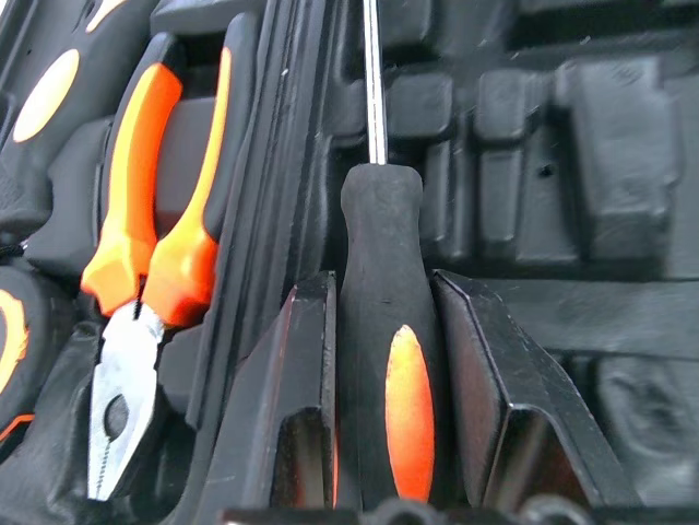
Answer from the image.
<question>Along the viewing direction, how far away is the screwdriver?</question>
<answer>0.084 meters.</answer>
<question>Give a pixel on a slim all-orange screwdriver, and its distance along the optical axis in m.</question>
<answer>Slim all-orange screwdriver not visible.</answer>
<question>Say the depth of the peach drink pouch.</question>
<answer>Not in this picture.</answer>
